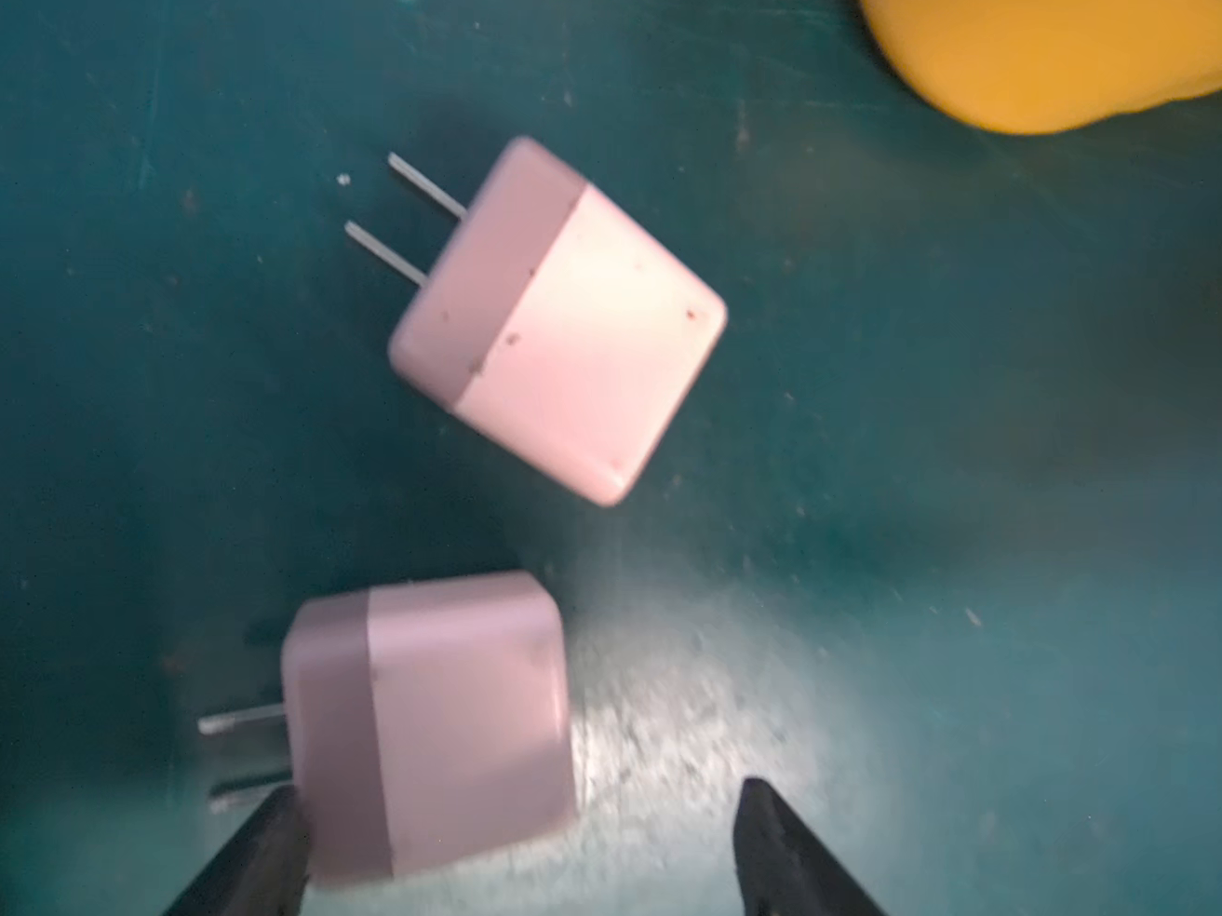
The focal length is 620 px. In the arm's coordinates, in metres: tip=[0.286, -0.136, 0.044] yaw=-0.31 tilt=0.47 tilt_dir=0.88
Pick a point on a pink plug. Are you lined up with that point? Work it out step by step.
Pink plug: at (422, 726)
Spot straight below the gripper: (516, 756)
Error right in the image ≈ -0.015 m
Error up in the image ≈ 0.007 m
Image right, in the arm's axes = (cos(yaw), sin(yaw)) = (cos(-0.31), sin(-0.31)) = (0.952, -0.305)
Image up, in the arm's axes = (-sin(yaw), cos(yaw)) = (0.305, 0.952)
Move = error right × image right + error up × image up = -0.015 × (0.952, -0.305) + 0.007 × (0.305, 0.952) = (-0.012, 0.011) m
Goal = tip + move = (0.286, -0.136) + (-0.012, 0.011) = (0.274, -0.125) m
Length of the move = √((-0.012)² + 0.011²) = 0.016 m
Lined up (within 0.02 m)? 0.016 < 0.02, so yes
